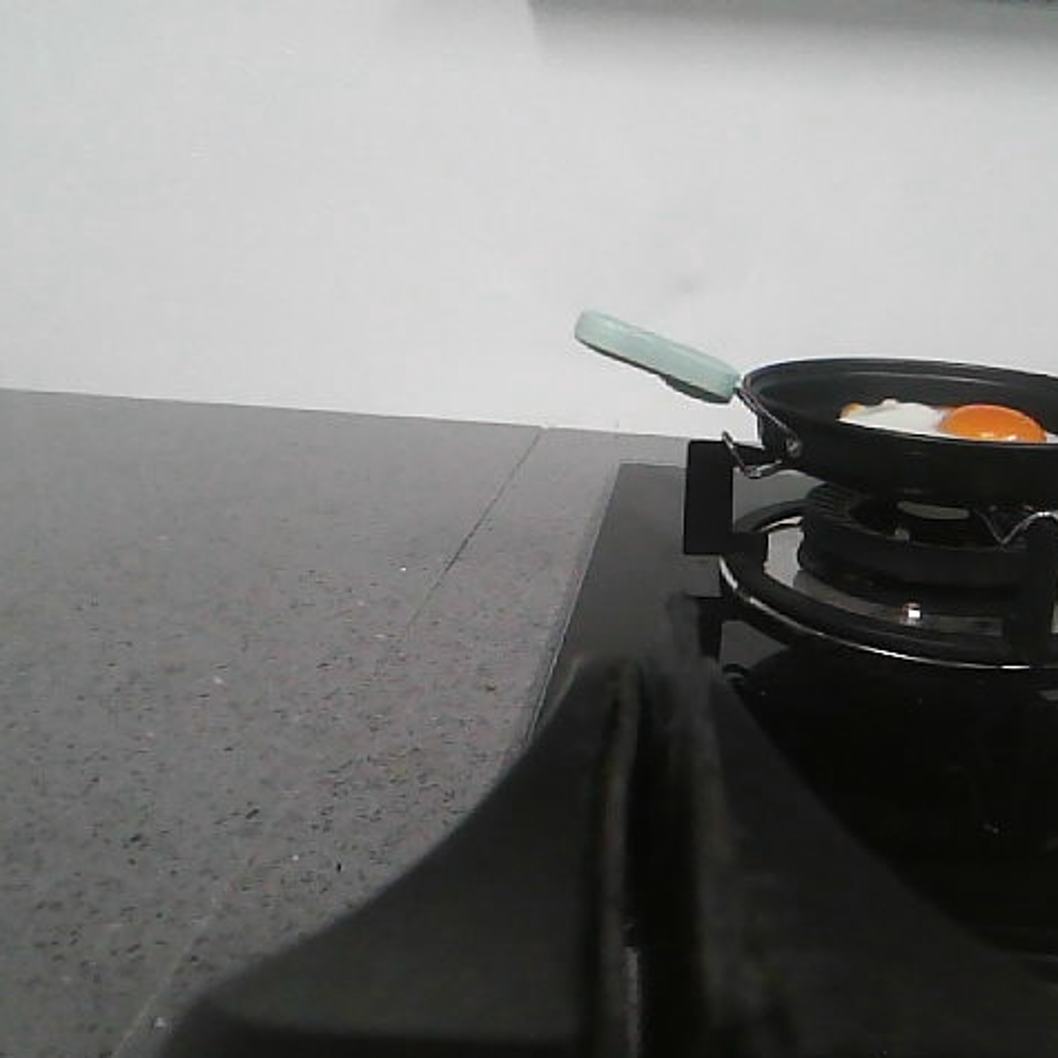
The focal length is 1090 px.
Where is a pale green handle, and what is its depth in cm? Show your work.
Pixel: (655, 355)
Endpoints: (577, 320), (737, 393)
Size in the image = sqrt((737 - 577)^2 + (393 - 320)^2) = 176 px
Real size: about 6.4 cm
Depth = focal length * real size / size in the image = 1090 * 6.4 / 176 = 39.6 cm
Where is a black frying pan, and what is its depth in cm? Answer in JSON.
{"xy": [945, 466], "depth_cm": 37.3}
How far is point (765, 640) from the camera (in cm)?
41.1
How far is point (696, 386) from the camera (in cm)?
39.0
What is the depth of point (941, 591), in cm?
42.2
